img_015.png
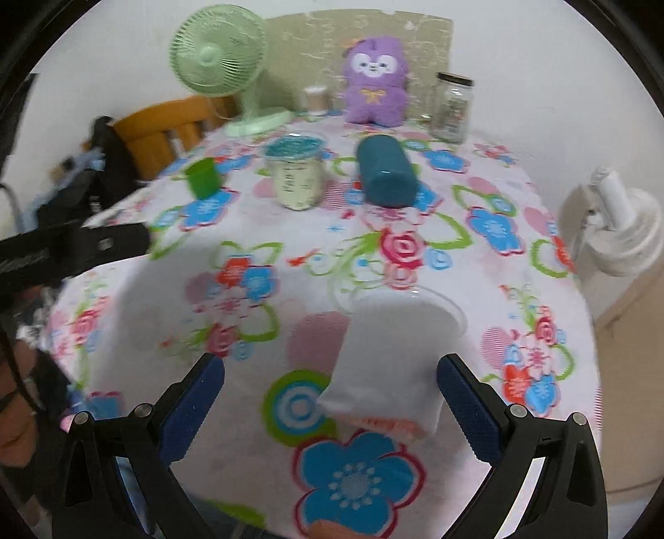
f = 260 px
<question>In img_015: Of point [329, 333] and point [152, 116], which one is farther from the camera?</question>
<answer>point [152, 116]</answer>
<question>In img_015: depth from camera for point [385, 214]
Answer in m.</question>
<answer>0.272 m</answer>
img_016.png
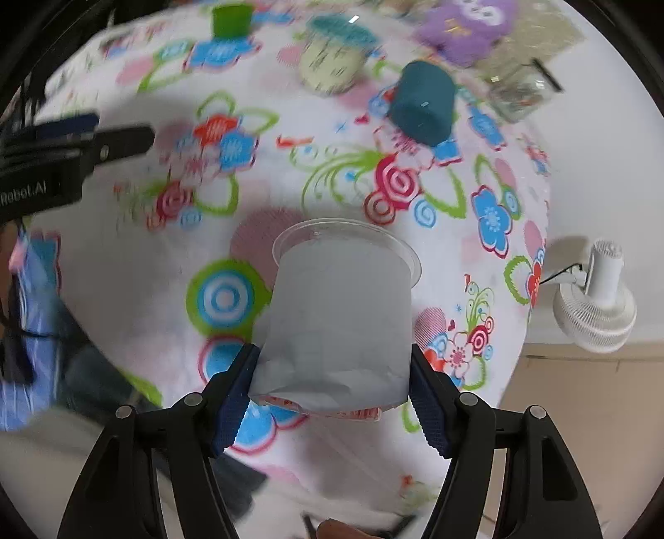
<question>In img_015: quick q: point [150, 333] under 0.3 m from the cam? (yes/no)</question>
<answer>yes</answer>
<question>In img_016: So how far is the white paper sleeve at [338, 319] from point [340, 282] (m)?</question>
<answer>0.014 m</answer>
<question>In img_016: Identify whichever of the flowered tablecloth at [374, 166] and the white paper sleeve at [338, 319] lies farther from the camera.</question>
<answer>the flowered tablecloth</answer>
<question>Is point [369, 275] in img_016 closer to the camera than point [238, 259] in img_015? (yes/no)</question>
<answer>yes</answer>
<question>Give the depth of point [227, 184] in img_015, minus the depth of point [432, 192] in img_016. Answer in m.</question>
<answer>0.122 m</answer>
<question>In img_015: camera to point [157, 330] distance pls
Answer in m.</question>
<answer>0.200 m</answer>
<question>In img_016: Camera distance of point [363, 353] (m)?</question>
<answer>0.082 m</answer>
